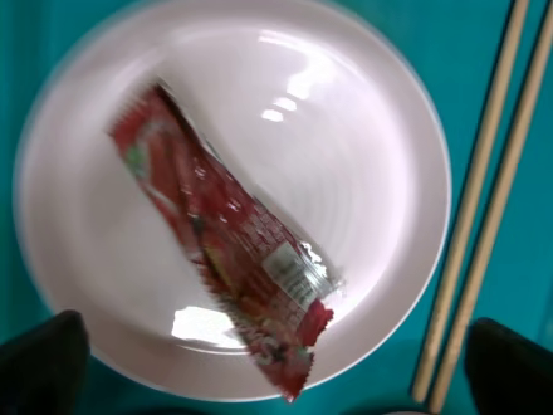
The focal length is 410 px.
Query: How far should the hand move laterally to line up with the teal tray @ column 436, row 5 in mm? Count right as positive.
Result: +76
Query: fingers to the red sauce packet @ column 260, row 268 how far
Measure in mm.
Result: 95
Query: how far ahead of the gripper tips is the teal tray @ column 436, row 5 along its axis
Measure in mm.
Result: 141
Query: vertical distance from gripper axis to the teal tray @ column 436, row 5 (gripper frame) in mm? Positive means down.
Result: -66
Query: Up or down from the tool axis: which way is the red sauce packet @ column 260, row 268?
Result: down
